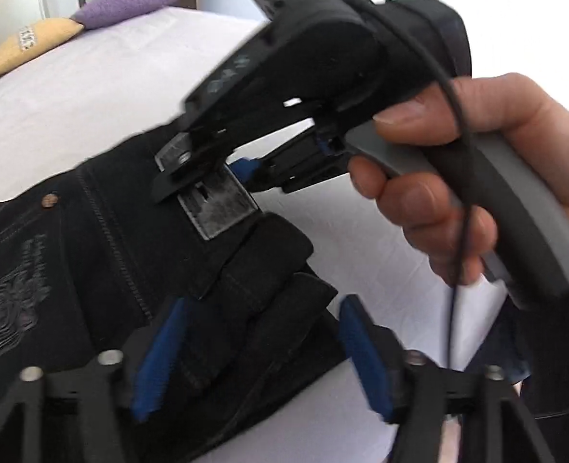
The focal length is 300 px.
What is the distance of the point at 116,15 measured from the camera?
0.752 meters

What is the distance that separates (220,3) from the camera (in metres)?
1.701

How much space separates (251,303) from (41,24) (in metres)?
1.291

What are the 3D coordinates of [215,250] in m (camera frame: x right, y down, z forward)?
(-0.047, 0.013, 0.197)

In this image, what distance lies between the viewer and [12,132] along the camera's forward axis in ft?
1.110

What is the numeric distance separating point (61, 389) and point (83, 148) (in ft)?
1.201

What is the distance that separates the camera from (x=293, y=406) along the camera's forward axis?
186mm

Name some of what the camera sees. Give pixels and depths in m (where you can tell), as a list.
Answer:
- yellow pillow [30, 41]
- white bed [69, 114]
- purple pillow [127, 3]: 0.748 m

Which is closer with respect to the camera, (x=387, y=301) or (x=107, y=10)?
(x=387, y=301)

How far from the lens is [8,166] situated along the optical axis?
29.2 centimetres

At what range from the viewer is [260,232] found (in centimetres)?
20.4

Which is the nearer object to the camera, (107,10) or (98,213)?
(98,213)

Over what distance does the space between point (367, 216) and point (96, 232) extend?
0.835 ft

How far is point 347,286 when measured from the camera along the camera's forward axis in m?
0.252

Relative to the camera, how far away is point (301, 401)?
189 mm

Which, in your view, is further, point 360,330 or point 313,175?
point 313,175

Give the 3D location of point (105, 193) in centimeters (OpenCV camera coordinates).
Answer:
(-14.7, -3.0, 21.2)

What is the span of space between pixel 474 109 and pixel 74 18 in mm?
1297
